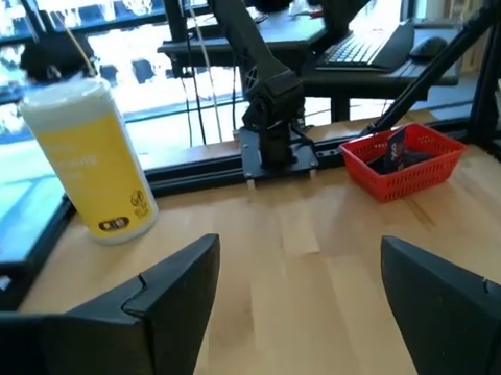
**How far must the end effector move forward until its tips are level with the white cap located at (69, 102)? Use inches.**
Estimated 11.4 in.

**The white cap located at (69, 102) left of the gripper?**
yes

